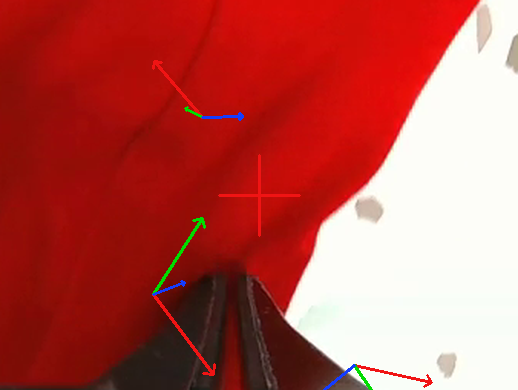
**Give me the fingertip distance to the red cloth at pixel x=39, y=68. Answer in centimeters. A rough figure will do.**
7 centimeters

